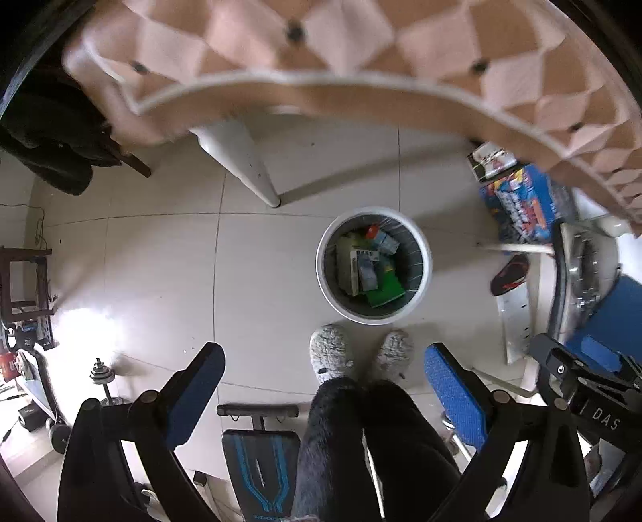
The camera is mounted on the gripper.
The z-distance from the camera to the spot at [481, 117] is 0.14 metres.
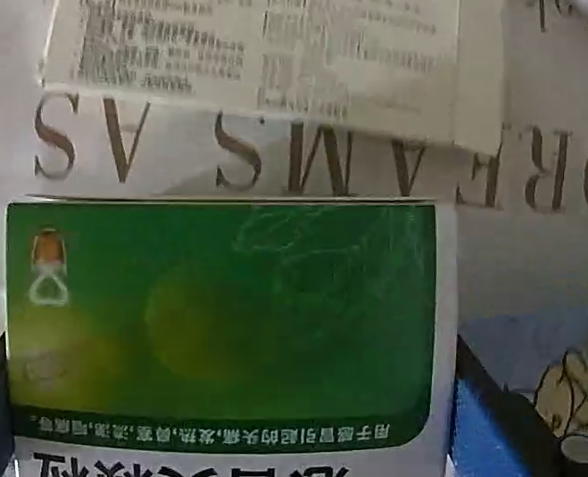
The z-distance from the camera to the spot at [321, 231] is 0.10 metres.
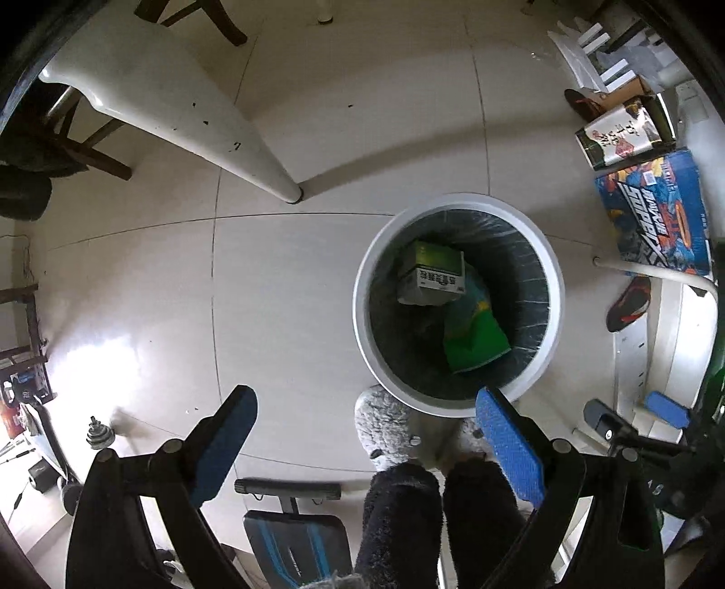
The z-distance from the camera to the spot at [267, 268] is 0.54 metres.
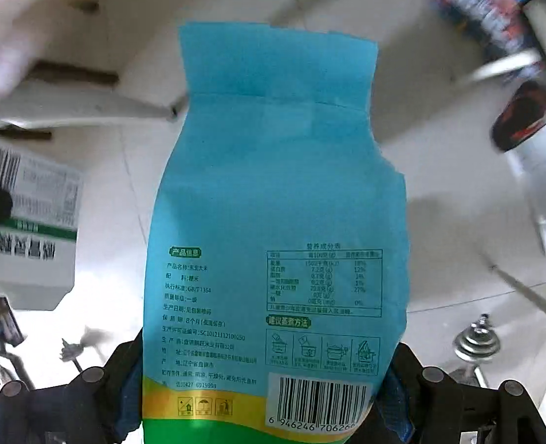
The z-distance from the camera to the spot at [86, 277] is 0.96 metres.
